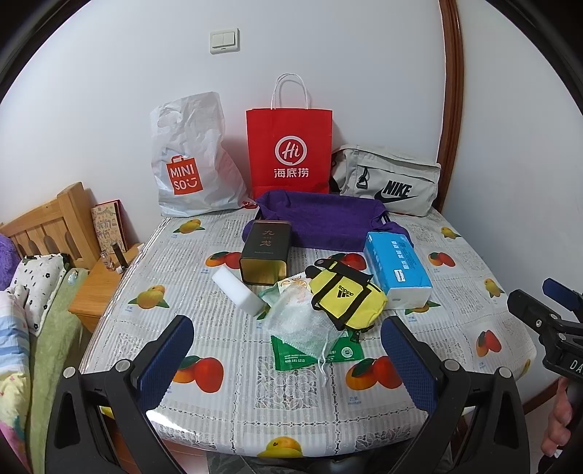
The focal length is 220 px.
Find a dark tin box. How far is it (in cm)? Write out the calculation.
Position in the image: (266, 252)
Opposite edges: (241, 254), (287, 258)
Size in pixels = sqrt((287 - 241)**2 + (258 - 254)**2) = 46 px
True size ~ 7.7 cm
Depth = focal length * true size / size in pixels = 220 * 7.7 / 46 = 36.8 cm
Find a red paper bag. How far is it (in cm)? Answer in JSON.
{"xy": [290, 150], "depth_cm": 55.5}
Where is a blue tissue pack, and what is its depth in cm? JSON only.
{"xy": [397, 266], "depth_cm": 34.5}
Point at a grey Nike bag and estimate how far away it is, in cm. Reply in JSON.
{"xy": [390, 182], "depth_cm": 56.8}
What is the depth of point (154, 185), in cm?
67.8
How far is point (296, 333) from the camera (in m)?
0.300
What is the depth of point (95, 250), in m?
0.687
